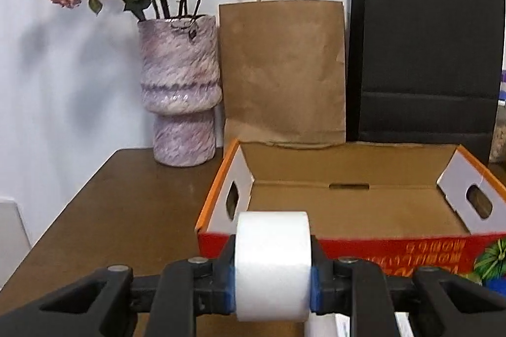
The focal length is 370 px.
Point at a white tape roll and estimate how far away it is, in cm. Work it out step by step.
Pixel: (271, 242)
Edge pixels: (234, 266), (310, 266)
Size in the image = 310 − 234 = 76 px
Real size ≈ 2.4 cm
Distance from the camera = focal length × real size ÷ size in the image = 370 × 2.4 ÷ 76 = 11.7 cm
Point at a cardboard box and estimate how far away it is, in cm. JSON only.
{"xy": [403, 208], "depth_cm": 47.5}
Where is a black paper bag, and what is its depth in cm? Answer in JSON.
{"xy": [425, 52], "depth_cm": 52.9}
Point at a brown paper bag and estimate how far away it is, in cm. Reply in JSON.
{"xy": [282, 50], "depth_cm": 57.9}
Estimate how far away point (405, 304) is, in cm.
9.3
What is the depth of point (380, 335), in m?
0.065
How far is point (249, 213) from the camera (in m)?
0.130
